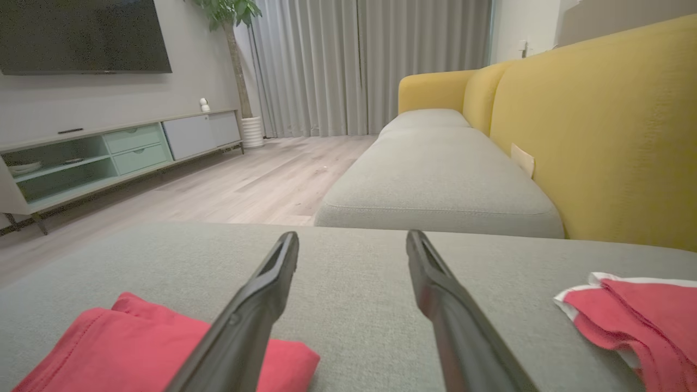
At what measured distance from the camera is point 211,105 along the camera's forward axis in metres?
3.081

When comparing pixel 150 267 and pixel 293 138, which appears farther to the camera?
pixel 293 138

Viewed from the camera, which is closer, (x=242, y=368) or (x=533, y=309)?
(x=242, y=368)

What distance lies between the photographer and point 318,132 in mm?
3979

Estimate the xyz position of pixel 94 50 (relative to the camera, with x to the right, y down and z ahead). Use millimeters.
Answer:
(-1848, -1212, 1839)

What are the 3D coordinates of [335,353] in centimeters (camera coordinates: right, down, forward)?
(-1.2, 11.6, 22.7)

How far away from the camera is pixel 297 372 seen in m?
0.194

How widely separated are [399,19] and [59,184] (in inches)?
141.17

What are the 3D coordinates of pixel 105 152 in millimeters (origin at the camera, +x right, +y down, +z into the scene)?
(-1645, -443, 1759)

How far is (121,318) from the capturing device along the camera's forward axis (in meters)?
0.231

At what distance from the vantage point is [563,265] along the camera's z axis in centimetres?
31.8

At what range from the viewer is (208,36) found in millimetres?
2957

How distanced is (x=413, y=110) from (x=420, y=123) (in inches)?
36.68

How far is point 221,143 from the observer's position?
278.6 cm

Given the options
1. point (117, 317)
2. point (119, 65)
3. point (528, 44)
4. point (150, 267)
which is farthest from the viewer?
point (119, 65)

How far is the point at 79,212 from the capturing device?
1.765m

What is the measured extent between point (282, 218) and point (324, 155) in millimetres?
1476

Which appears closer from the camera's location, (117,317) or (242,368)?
(242,368)

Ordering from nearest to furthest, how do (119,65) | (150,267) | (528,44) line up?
(150,267) < (528,44) < (119,65)

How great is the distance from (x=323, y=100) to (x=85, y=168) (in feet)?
9.210

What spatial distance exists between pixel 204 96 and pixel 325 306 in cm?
344.3

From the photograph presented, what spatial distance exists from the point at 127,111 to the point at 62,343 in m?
2.733

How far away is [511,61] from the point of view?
4.618 feet
